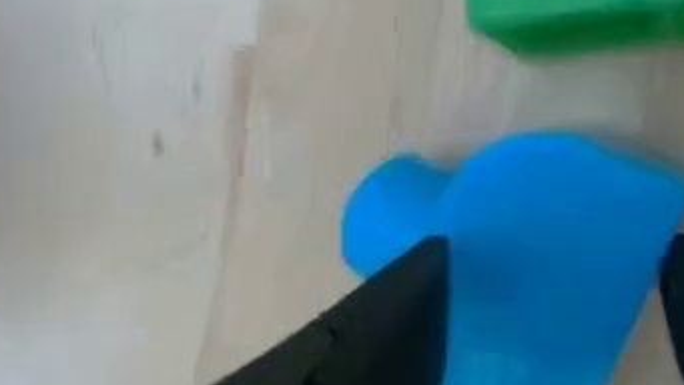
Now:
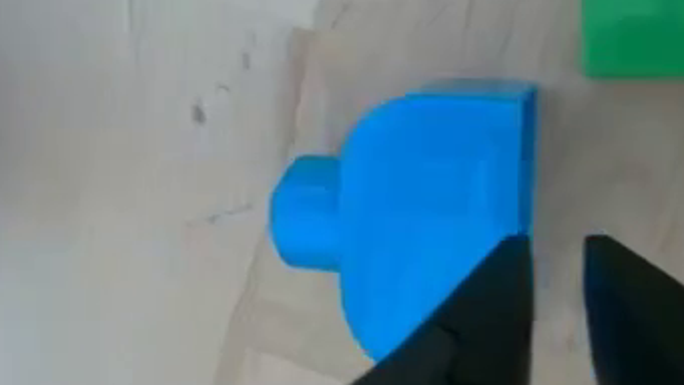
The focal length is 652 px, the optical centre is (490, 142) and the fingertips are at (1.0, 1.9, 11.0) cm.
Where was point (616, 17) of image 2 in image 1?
out of view
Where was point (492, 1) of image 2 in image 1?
[417, 2]
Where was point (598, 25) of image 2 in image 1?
out of view
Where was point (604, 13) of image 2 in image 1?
out of view
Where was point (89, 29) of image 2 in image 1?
[66, 71]
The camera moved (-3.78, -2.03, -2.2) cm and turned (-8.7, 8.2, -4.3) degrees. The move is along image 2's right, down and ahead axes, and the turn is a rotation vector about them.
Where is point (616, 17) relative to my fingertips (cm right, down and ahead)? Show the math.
Match in image 1: out of view, so can't triangulate
Depth by eye ≈ 11.8 cm
Right of the camera = (x - centre x) * depth / focal length = (616 - 490) * 11.8 / 652 = 2.3 cm
Down from the camera = (y - centre y) * depth / focal length = (17 - 142) * 11.8 / 652 = -2.3 cm
From the fingertips = (right, down, depth) - fingertips = (2.3, -2.3, 11.8) - (1.0, 1.9, 11.0) = (1.3, -4.2, 0.8) cm
Between the fingers? no
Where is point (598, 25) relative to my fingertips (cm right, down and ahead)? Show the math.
Match in image 1: out of view, so can't triangulate
Depth by eye ≈ 11.9 cm
Right of the camera = (x - centre x) * depth / focal length = (598 - 490) * 11.9 / 652 = 2.0 cm
Down from the camera = (y - centre y) * depth / focal length = (25 - 142) * 11.9 / 652 = -2.1 cm
From the fingertips = (right, down, depth) - fingertips = (2.0, -2.1, 11.9) - (1.0, 1.9, 11.0) = (1.0, -4.0, 0.9) cm
Between the fingers? no
